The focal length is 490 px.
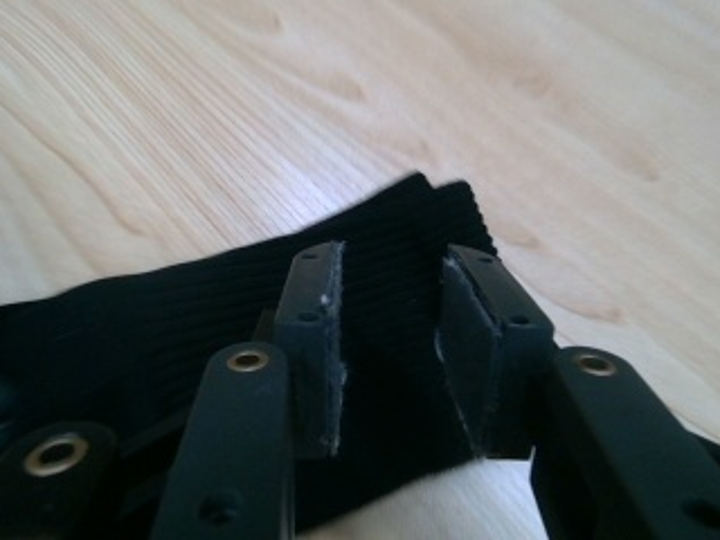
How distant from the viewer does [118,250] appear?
5.84 inches

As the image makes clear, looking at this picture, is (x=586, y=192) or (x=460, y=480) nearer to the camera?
(x=460, y=480)

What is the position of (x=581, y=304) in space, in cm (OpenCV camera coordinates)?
(6.9, 1.1, 15.4)

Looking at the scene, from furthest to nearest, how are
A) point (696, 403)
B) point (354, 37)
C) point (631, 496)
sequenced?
point (354, 37) > point (696, 403) > point (631, 496)

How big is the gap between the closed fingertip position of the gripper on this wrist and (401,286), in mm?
23

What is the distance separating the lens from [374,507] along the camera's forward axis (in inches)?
4.25

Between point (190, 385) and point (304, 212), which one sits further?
point (304, 212)

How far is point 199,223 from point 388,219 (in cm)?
6.0

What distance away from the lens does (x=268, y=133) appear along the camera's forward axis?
0.174 metres

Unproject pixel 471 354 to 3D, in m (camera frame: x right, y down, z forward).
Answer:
(0.018, 0.014, 0.081)

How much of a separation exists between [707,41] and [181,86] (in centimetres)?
22.7

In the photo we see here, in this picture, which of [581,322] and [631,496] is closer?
[631,496]

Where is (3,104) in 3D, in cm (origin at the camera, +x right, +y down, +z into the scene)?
(-12.6, -5.9, 17.0)

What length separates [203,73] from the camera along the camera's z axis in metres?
0.184

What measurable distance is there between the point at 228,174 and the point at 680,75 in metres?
0.191

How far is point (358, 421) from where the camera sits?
11.2 cm

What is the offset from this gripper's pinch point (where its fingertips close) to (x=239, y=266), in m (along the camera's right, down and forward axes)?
(-0.041, -0.007, 0.026)

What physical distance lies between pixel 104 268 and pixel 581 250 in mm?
151

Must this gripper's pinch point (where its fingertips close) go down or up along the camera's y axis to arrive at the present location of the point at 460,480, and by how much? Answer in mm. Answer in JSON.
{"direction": "down", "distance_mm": 46}

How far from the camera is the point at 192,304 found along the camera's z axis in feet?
0.410

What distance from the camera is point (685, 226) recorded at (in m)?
0.171

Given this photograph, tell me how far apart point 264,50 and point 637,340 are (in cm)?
16.9

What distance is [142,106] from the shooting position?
6.87 inches

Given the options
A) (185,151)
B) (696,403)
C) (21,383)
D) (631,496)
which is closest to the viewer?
(631,496)

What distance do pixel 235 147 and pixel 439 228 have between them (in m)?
0.077

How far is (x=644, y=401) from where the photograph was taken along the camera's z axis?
63 millimetres

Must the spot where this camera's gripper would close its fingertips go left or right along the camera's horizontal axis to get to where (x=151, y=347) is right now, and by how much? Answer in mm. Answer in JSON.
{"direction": "left", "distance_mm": 57}
